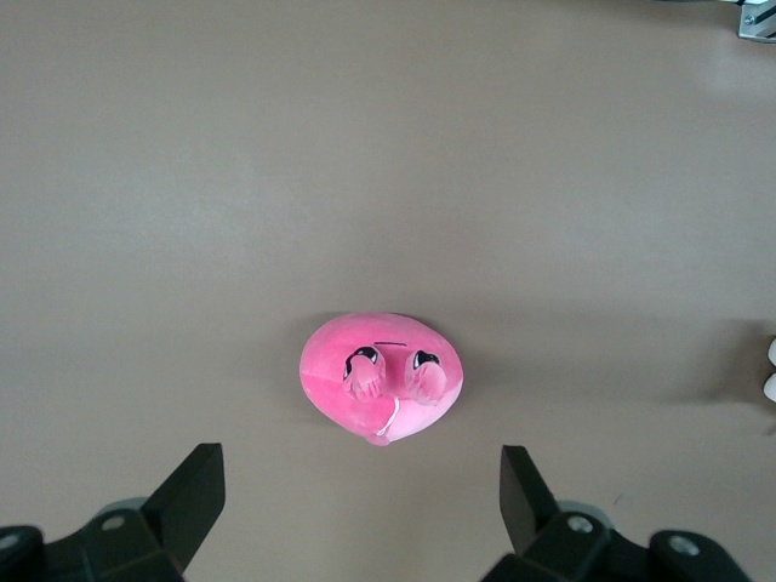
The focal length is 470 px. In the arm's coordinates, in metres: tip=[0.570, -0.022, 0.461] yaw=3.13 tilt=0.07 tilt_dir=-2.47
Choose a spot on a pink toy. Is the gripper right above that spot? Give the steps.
Pink toy: pixel (378, 372)
Spot straight below the gripper: (366, 338)
Offset right in the image ≈ 0.011 m
Offset up in the image ≈ -0.024 m
Image right, in the arm's axes = (cos(yaw), sin(yaw)) = (cos(3.13), sin(3.13)) = (-1.000, 0.012)
Image up, in the arm's axes = (-sin(yaw), cos(yaw)) = (-0.012, -1.000)
Move = offset right · image right + offset up · image up = 0.011 · (-1.000, 0.012) + (-0.024) · (-0.012, -1.000) = (-0.011, 0.024) m
Target = tip + move = (0.570, -0.022) + (-0.011, 0.024) = (0.559, 0.002) m
Length of the move = √((-0.011)² + 0.024²) = 0.026 m
Lined up (within 0.02 m)? 0.026 ≥ 0.02, so no
